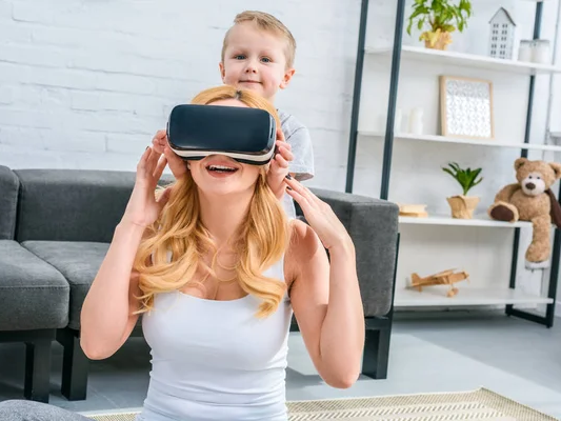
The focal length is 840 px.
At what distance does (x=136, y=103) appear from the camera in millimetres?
3346

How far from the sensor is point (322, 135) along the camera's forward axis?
12.3 feet

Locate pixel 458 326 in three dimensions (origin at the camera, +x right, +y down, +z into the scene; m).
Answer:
(0.81, 0.53, 3.86)

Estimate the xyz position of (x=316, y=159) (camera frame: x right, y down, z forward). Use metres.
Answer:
(0.16, -0.23, 3.72)

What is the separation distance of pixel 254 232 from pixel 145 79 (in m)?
2.16

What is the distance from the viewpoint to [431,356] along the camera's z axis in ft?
10.7

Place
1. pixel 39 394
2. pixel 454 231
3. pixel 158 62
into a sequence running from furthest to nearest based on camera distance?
pixel 454 231
pixel 158 62
pixel 39 394

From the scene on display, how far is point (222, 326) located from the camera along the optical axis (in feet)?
4.06

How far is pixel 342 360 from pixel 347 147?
8.59 feet

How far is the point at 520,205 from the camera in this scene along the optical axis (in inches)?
158

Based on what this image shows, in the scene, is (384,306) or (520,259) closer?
(384,306)

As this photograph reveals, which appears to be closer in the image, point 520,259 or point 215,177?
point 215,177

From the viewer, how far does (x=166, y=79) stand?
339 cm

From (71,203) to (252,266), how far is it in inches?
69.6

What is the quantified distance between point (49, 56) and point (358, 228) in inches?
53.6

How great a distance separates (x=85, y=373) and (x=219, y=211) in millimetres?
1221

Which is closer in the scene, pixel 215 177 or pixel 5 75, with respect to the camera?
pixel 215 177

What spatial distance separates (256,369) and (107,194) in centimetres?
182

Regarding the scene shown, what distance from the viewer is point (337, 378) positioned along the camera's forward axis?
128 cm

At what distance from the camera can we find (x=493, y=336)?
147 inches

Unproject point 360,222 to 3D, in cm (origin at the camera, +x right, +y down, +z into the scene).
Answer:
(26, 4, 277)

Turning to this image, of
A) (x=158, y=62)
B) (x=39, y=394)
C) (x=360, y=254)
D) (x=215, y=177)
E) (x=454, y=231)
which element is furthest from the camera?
(x=454, y=231)

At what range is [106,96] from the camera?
3.29m
